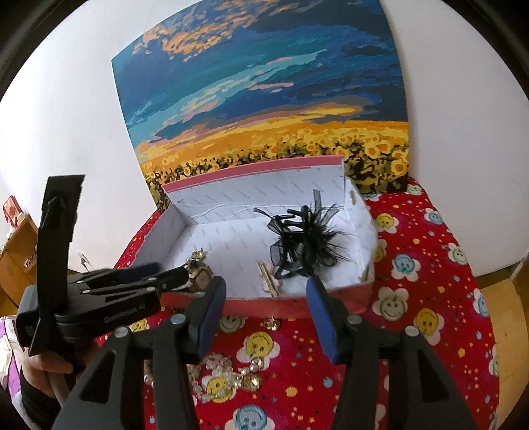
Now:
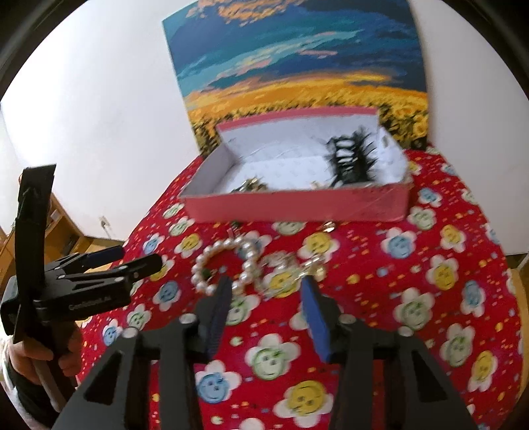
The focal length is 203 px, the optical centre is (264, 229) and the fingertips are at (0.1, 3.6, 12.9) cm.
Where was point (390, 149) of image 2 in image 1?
[358, 209]
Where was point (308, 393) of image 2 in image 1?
out of view
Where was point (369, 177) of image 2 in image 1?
[327, 250]
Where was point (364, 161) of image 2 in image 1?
[317, 241]
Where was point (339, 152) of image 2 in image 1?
[287, 229]
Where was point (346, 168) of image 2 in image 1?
[295, 250]
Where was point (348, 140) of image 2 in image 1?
[298, 215]
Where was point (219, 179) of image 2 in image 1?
[170, 247]
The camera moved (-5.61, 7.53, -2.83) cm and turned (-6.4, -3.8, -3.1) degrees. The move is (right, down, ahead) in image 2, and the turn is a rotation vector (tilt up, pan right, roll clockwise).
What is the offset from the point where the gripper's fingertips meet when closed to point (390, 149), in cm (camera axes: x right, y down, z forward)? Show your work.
Same point in image 1: (358, 209)
Lens distortion: too large to triangulate
Depth: about 23.5 cm
Right of the camera: about 18.2 cm
Down from the camera: about -11.6 cm
From the fingertips = (right, down, depth) - fingertips = (18.2, -11.6, 23.5) - (0.1, 3.6, 12.9) = (18.1, -15.2, 10.6) cm
If I closed now, would that point be between the fingertips? no
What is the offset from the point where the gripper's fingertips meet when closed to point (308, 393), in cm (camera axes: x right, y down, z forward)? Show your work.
Same point in image 1: out of view, so can't triangulate
Depth: about 11.0 cm
Right of the camera: about 3.2 cm
Down from the camera: about 12.0 cm
From the fingertips = (right, down, depth) - fingertips = (3.2, 12.0, 11.0) - (0.1, 3.6, 12.9) = (3.1, 8.4, -1.9) cm
If I closed now, would that point be between the fingertips? no
